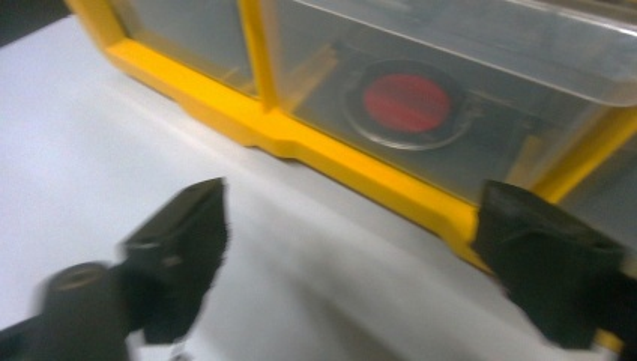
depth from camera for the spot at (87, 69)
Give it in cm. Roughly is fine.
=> approx. 23cm
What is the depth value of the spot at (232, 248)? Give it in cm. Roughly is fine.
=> approx. 15cm
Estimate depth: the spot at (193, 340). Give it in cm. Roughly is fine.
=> approx. 13cm
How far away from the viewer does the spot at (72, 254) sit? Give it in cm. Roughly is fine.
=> approx. 15cm
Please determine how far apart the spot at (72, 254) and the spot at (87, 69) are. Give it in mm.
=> approx. 147mm
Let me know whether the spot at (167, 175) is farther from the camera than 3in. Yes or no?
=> yes
